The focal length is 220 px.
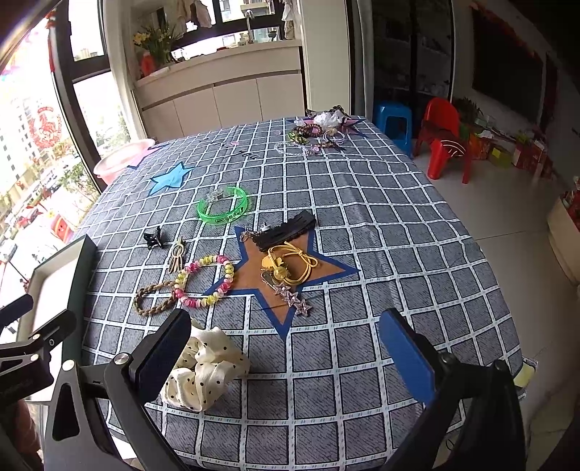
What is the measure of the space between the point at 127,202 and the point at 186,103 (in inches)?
47.46

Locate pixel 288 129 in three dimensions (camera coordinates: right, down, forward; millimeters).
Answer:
(11, -313, 534)

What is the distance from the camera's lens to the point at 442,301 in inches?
7.52

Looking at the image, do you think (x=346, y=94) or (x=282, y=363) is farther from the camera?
(x=346, y=94)

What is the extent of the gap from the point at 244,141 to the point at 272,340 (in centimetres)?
47.6

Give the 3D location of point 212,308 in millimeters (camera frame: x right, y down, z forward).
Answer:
(-74, 64, 218)

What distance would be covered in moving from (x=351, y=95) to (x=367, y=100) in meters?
0.104

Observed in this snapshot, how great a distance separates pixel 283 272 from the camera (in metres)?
0.220

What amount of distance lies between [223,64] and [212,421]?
157.6cm

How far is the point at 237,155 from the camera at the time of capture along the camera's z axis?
17.83 inches

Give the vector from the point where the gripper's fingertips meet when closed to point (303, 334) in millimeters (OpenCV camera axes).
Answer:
(16, 44, 63)

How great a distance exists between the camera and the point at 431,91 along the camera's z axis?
126.0 cm

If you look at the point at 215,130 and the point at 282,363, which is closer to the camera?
the point at 282,363

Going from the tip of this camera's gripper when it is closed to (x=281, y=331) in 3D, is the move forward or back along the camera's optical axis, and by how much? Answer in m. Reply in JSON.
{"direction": "forward", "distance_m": 0.067}

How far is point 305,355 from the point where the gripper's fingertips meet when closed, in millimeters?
78

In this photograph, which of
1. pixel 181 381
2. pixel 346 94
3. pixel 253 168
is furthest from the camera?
pixel 346 94

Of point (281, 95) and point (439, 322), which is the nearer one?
point (439, 322)

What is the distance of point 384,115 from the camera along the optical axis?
1.209m

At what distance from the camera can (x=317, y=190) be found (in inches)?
13.15

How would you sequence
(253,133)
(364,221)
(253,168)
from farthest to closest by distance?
(253,133), (253,168), (364,221)

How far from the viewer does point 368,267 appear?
0.760 ft

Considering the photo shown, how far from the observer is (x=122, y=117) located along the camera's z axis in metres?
1.113

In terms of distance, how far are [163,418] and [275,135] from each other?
58.1 centimetres

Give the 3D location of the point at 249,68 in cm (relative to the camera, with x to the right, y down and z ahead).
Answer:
(-21.4, -110.9, 104.5)

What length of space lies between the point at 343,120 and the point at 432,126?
129.2 cm

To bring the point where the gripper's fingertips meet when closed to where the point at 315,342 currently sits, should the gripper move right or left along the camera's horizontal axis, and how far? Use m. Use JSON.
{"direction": "right", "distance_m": 0.027}

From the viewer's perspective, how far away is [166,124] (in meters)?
1.249
